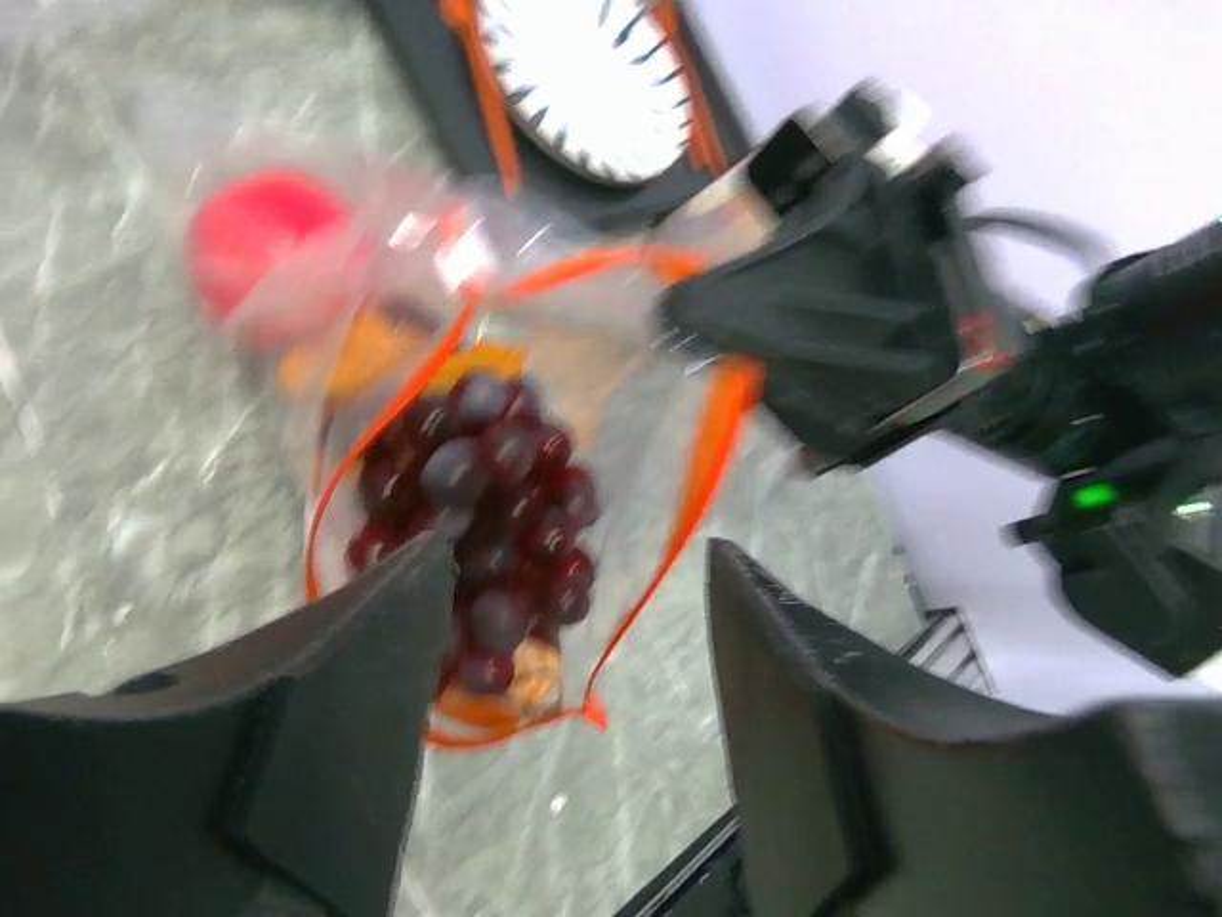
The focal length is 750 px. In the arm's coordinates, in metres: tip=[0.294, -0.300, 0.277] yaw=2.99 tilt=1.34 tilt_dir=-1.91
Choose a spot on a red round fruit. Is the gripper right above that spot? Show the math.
Red round fruit: pixel (485, 673)
Spot straight below the gripper: (242, 668)
Offset right in the picture ≈ 0.040 m
Offset up in the picture ≈ -0.011 m
Picture right, in the arm's axes = (cos(yaw), sin(yaw)) = (cos(2.99), sin(2.99)) = (-0.989, 0.151)
Picture up, in the arm's axes = (-sin(yaw), cos(yaw)) = (-0.151, -0.989)
Move = offset right * picture right + offset up * picture up = 0.040 * (-0.989, 0.151) + (-0.011) * (-0.151, -0.989) = (-0.038, 0.017) m
Target = tip + move = (0.294, -0.300) + (-0.038, 0.017) = (0.256, -0.283) m
Distance to move = sqrt((-0.038)^2 + 0.017^2) = 0.042 m
Lined up (within 0.02 m)? 0.042 >= 0.02, so no
